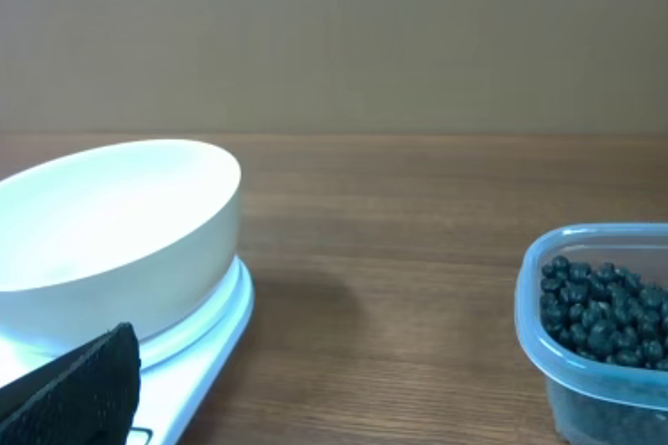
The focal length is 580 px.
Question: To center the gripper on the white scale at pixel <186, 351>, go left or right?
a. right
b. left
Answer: b.

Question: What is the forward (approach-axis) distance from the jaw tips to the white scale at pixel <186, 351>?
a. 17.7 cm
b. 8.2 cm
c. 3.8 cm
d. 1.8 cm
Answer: a.

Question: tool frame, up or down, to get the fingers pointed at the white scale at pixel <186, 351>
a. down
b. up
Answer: a.

